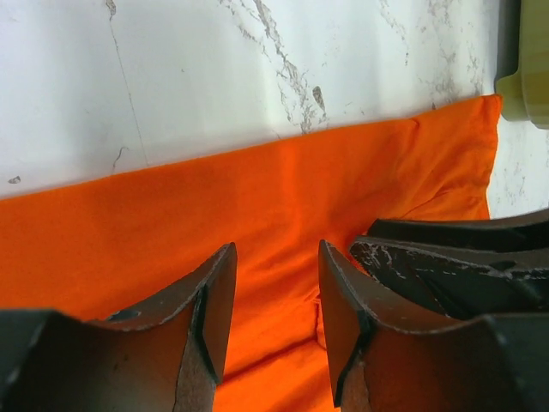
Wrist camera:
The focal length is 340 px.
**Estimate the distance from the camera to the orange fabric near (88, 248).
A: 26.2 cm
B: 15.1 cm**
B

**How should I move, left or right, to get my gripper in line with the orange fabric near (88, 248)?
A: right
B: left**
B

